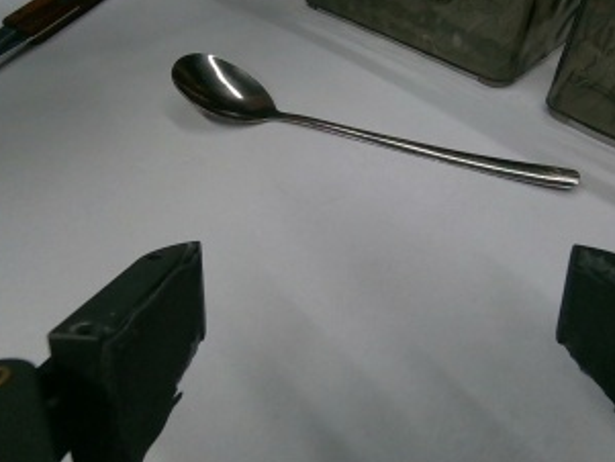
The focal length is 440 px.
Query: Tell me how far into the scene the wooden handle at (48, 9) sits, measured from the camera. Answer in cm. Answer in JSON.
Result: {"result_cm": 29.1}
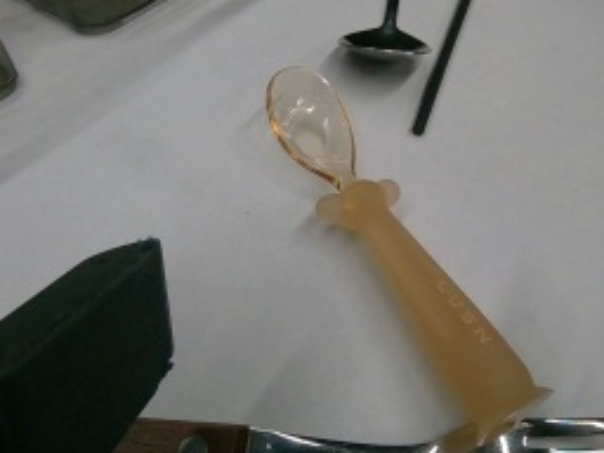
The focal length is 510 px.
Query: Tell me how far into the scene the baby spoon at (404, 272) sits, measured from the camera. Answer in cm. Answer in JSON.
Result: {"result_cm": 13.0}
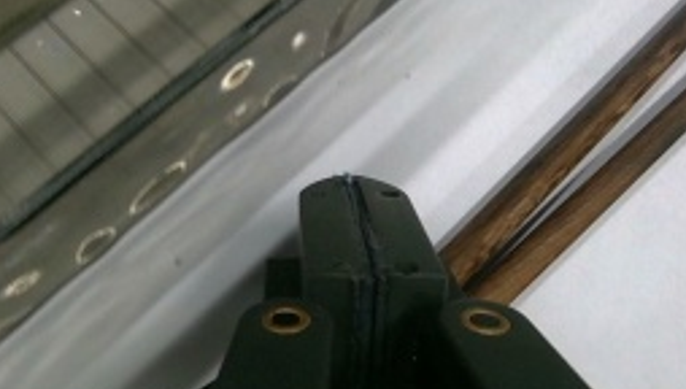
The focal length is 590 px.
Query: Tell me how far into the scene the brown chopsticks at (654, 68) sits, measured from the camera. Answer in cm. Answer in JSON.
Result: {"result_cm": 13.3}
